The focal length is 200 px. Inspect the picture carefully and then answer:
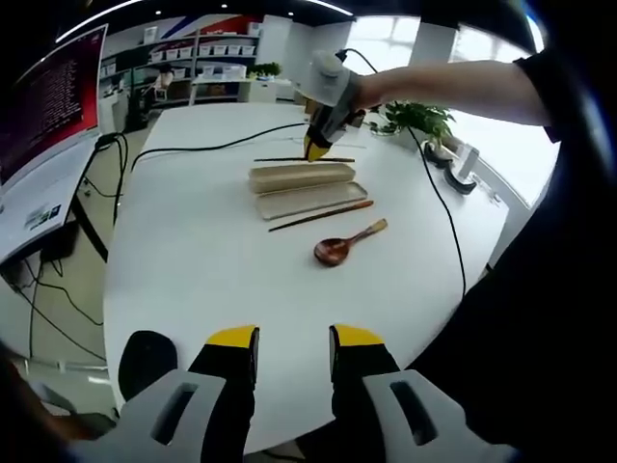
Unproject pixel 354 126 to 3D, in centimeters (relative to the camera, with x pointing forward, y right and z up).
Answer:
(91.5, 27.0, 54.3)

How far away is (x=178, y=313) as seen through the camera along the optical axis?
0.180 metres

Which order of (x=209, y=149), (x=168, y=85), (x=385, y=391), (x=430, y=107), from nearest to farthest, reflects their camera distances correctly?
1. (x=385, y=391)
2. (x=209, y=149)
3. (x=430, y=107)
4. (x=168, y=85)

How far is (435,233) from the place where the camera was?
39.1cm

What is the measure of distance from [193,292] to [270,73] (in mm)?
3609

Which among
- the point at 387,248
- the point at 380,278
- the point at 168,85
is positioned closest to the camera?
the point at 380,278

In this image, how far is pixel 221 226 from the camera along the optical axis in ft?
0.919

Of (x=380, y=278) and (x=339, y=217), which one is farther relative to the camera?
(x=339, y=217)

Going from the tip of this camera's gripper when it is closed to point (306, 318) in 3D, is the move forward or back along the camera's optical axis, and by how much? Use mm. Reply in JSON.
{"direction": "forward", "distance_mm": 88}

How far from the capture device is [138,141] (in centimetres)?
206.3

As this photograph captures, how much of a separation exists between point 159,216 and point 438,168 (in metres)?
1.130

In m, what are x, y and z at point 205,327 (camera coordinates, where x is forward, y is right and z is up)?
(0.179, -0.099, -0.098)

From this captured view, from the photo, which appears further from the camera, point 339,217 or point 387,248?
point 339,217

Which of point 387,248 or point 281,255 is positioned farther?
point 387,248

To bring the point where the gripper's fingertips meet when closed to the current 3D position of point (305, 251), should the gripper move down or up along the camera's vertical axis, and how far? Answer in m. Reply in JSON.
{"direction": "up", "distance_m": 0.026}

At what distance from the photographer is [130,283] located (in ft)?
0.597

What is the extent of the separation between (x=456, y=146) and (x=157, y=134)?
236.9 centimetres

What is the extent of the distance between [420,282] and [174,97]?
17.523 feet

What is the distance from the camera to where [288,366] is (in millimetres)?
171

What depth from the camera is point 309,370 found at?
0.562 feet

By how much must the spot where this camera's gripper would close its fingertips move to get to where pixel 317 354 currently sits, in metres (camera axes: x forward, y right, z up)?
(0.061, 0.020, -0.076)

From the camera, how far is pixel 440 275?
301 millimetres

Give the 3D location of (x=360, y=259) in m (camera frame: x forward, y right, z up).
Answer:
(0.291, 0.087, -0.039)

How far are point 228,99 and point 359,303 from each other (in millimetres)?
4996

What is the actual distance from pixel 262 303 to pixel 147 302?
5.53 inches

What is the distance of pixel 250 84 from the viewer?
7.480 feet

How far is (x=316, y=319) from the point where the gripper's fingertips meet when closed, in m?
0.103
